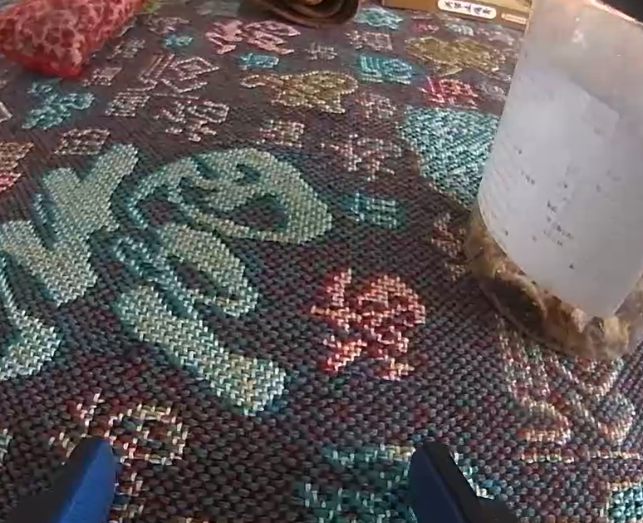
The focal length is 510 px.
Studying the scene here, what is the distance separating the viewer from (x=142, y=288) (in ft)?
0.509

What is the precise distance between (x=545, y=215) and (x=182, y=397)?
11.3 cm

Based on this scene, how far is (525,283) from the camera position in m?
0.151

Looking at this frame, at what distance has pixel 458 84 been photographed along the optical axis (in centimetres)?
29.1

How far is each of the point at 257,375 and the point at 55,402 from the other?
5.7cm

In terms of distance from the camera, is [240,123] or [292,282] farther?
[240,123]

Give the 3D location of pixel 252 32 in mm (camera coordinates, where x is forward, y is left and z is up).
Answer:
(320, 42, 155)

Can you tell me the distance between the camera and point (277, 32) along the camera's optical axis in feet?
1.059

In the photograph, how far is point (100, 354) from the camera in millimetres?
136

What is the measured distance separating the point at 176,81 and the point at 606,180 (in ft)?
0.721

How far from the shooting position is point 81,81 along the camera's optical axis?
0.834 ft

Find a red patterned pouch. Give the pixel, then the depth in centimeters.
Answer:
[66, 11], 25.0 centimeters

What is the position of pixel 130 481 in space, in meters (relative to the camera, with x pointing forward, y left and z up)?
(0.110, 0.046, -0.053)

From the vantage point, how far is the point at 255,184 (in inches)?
7.82

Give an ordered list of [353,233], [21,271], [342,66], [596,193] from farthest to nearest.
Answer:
[342,66], [353,233], [21,271], [596,193]

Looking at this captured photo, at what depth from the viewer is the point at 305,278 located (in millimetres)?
166

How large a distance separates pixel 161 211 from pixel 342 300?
0.245 ft

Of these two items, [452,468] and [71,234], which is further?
[71,234]
